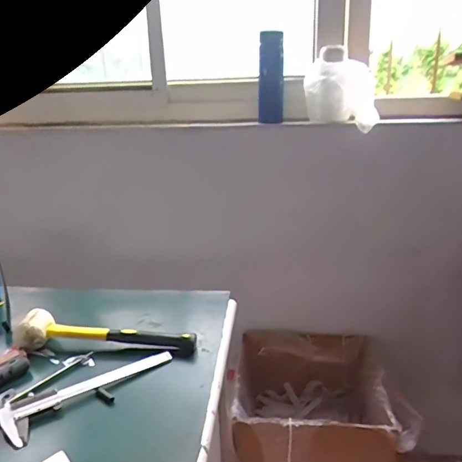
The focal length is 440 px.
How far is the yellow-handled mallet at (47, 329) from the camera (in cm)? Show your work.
Edges: (16, 328), (196, 336)
Actual span ≈ 27.9 cm
Apparent span = √((196 - 16)² + (336 - 328)²) = 180 px
Distance from the camera = focal length · actual span / apparent span = 440 · 27.9 / 180 = 68.2 cm
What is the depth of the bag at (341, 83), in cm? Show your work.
Edges: (340, 45), (340, 122)
Actual span ≈ 18.3 cm
Apparent span = 122 - 45 = 77 px
Distance from the camera = focal length · actual span / apparent span = 440 · 18.3 / 77 = 104.6 cm
